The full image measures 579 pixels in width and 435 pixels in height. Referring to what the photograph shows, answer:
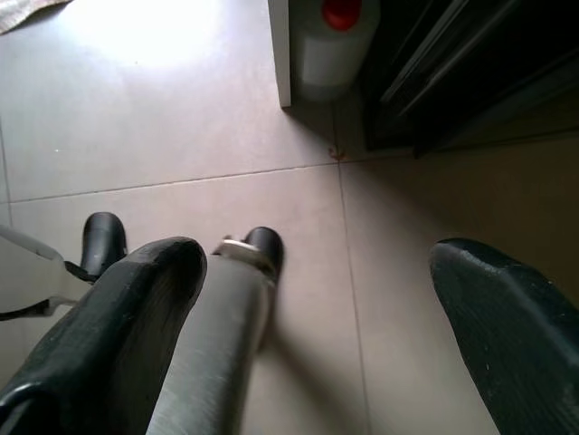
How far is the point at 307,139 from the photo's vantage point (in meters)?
0.62

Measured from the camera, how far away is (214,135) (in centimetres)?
63.0

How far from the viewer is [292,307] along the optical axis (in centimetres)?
62.7

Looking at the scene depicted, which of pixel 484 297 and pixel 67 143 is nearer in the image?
pixel 484 297

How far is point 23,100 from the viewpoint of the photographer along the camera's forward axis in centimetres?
64.9

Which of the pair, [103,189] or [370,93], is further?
[103,189]

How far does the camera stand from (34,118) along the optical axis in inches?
25.51

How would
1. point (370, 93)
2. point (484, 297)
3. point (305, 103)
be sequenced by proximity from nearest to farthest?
point (484, 297)
point (370, 93)
point (305, 103)

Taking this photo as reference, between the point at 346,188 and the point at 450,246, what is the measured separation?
0.53 metres

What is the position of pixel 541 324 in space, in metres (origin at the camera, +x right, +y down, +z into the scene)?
(0.043, 0.020, 0.062)

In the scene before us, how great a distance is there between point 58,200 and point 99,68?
24.5 centimetres

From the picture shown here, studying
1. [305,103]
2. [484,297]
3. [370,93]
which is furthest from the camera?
[305,103]

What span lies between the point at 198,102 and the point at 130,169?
16.7 centimetres

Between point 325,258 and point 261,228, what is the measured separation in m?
0.12

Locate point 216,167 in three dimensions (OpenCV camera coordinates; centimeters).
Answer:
(-12.5, -7.5, 63.1)

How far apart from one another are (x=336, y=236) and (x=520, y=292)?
1.827 ft

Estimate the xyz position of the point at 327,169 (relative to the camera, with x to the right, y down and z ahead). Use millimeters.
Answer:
(67, -71, 622)

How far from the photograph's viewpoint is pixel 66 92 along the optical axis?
64.4cm

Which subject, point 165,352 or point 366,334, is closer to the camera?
point 165,352

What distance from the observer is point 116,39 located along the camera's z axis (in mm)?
638

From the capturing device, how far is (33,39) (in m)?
0.65

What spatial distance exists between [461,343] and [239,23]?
0.66m

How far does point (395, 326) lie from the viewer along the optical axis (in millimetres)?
615
